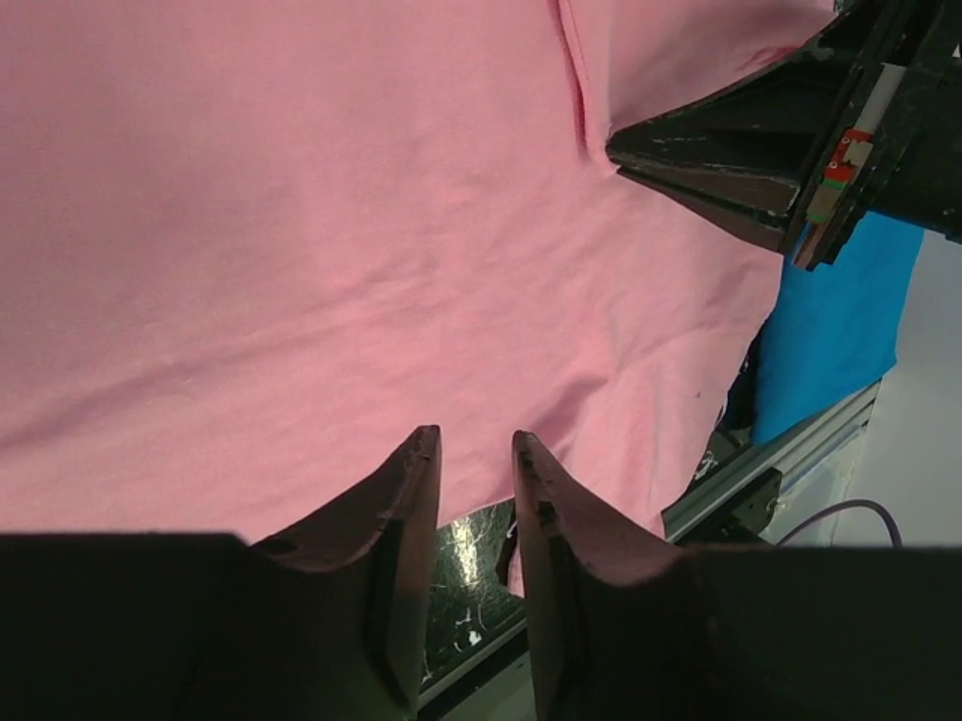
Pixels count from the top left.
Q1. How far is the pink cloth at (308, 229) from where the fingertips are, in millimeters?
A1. ~99 millimetres

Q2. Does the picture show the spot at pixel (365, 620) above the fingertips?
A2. no

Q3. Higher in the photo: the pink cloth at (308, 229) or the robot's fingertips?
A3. the pink cloth at (308, 229)

